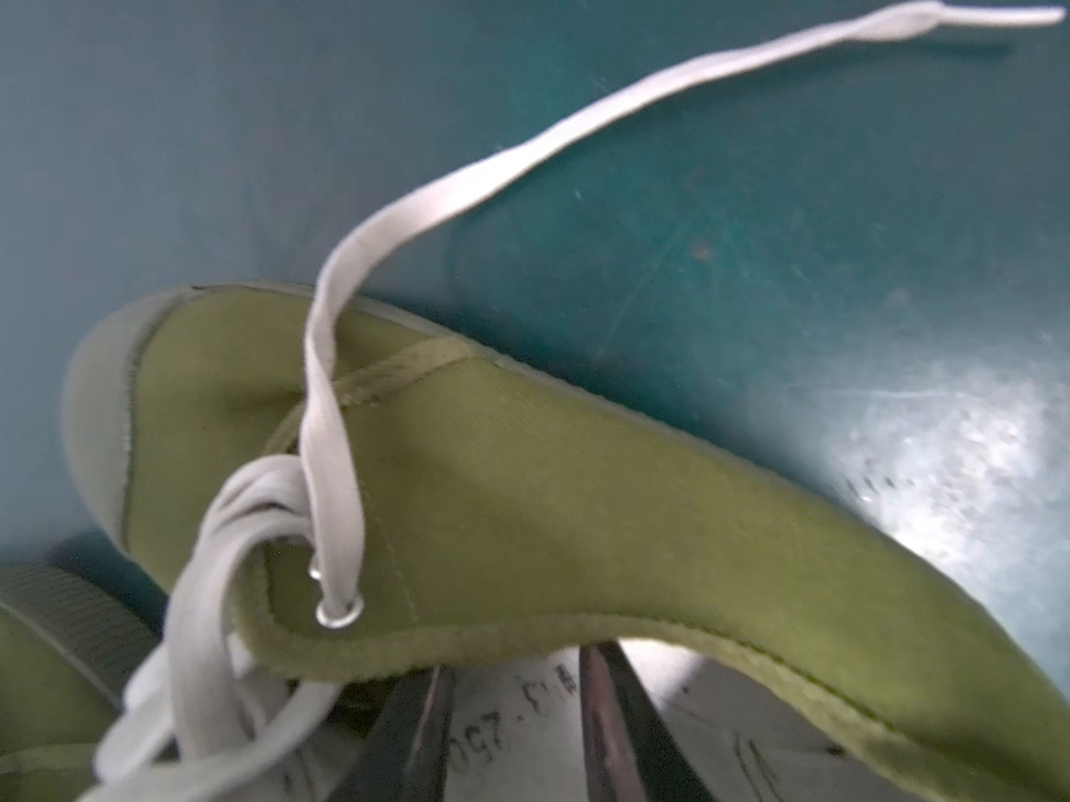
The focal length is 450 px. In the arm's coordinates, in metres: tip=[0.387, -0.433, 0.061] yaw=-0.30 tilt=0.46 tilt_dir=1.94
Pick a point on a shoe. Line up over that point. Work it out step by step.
Shoe: at (25, 649)
Where the gripper would land: (561, 550)
Error right in the image ≈ -0.199 m
Error up in the image ≈ -0.047 m
Image right, in the arm's axes = (cos(yaw), sin(yaw)) = (cos(-0.30), sin(-0.30)) = (0.955, -0.296)
Image up, in the arm's axes = (-sin(yaw), cos(yaw)) = (0.296, 0.955)
Move = error right · image right + error up · image up = -0.199 · (0.955, -0.296) + (-0.047) · (0.296, 0.955) = (-0.204, 0.014) m
Target = tip + move = (0.387, -0.433) + (-0.204, 0.014) = (0.183, -0.419) m
Distance to move = √((-0.204)² + 0.014²) = 0.204 m
Already lined up (within 0.02 m)? 0.204 ≥ 0.02, so no
